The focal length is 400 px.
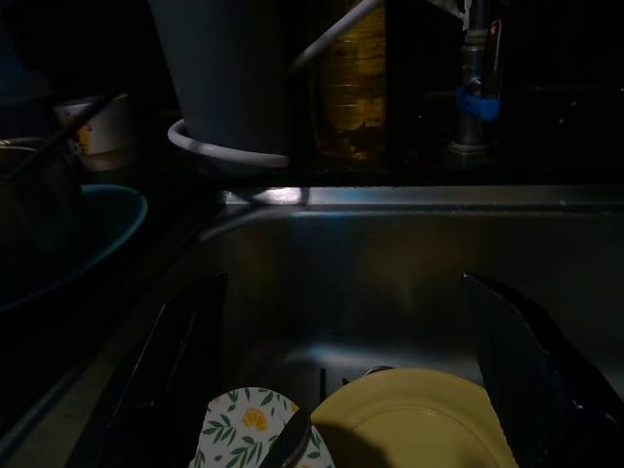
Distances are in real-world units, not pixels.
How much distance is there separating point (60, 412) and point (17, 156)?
0.180 metres

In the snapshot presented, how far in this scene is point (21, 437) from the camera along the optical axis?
20.7 cm

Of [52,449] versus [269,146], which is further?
[269,146]

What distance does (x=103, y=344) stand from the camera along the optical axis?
261mm

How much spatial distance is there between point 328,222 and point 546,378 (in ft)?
1.077

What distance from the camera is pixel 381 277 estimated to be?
404 mm

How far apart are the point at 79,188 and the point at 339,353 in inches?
12.13

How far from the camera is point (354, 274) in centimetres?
40.9

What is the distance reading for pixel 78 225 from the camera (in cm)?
29.3

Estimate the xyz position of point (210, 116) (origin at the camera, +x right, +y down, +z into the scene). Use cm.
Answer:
(-9.7, -10.6, 38.2)

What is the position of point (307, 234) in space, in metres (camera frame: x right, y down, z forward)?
(-0.003, 0.008, 0.404)

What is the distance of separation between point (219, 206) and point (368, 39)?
0.223 metres

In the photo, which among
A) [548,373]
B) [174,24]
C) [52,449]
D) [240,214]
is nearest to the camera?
[548,373]

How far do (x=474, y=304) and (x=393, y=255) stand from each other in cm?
29.4

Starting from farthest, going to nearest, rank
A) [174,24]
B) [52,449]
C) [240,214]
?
[240,214] > [174,24] > [52,449]

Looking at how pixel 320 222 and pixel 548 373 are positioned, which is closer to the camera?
pixel 548 373

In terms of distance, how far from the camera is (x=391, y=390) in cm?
35.3

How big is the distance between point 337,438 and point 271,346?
138 millimetres

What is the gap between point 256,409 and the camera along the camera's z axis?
0.276 m

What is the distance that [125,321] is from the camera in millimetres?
281

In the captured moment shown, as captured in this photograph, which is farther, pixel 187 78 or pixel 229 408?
pixel 187 78

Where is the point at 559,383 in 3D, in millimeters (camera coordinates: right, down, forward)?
(43, 27, 67)

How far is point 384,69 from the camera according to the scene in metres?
0.391
